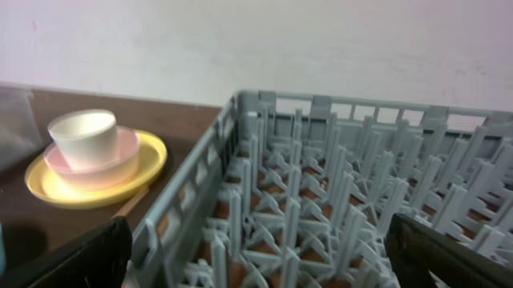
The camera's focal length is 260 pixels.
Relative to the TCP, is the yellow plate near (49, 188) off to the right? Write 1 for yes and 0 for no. 0
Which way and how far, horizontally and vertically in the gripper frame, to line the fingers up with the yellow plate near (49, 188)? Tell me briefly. Go 28.3 centimetres left and 13.3 centimetres down.
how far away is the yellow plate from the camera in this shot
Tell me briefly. The scene depth at the yellow plate is 35.4 centimetres.
